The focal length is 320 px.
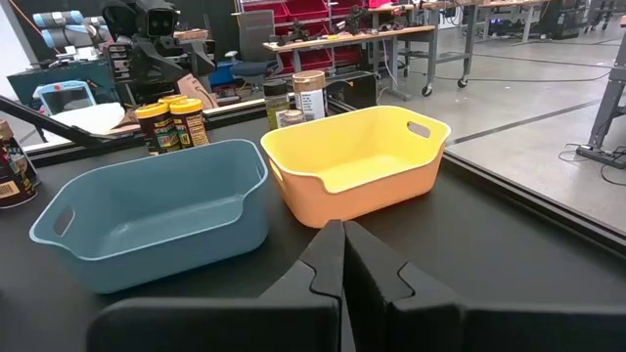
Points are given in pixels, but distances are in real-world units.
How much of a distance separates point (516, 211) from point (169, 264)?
14.31 inches

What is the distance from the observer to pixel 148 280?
0.31 m

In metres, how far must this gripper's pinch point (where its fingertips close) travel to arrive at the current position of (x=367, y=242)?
0.02

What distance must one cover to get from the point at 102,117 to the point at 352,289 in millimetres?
2298

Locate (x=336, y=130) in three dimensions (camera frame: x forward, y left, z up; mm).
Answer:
(443, -31, 65)

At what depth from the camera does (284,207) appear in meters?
0.40

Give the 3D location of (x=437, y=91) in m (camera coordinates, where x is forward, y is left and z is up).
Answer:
(3.626, -1.403, 0.980)

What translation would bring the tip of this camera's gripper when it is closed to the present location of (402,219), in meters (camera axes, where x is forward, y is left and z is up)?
(0.243, -0.086, -0.028)

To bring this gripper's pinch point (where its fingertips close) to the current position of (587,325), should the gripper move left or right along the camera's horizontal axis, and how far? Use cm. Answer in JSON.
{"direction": "right", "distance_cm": 2.0}

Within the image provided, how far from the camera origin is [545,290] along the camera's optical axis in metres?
0.25

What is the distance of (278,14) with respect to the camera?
377.2 centimetres

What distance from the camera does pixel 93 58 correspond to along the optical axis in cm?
232.8

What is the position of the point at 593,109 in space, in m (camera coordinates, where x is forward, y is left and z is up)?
(2.708, -2.390, 0.585)

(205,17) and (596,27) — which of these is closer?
(205,17)

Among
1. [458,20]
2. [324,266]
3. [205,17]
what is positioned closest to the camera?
[324,266]

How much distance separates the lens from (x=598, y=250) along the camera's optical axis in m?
0.28

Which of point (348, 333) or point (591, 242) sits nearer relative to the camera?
point (348, 333)

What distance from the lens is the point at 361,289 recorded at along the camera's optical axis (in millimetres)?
83

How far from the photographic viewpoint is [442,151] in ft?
1.16

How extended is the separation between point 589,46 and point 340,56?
3.73 meters

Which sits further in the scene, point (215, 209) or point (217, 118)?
point (217, 118)

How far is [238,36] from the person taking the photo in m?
3.66

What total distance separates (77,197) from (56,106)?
248.4cm

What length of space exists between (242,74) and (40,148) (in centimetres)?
310.6

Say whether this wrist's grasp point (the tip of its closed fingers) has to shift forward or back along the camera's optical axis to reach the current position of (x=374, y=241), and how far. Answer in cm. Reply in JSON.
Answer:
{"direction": "back", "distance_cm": 2.3}

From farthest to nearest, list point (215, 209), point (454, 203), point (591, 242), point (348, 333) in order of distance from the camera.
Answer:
point (215, 209) → point (454, 203) → point (591, 242) → point (348, 333)

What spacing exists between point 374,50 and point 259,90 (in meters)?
1.62
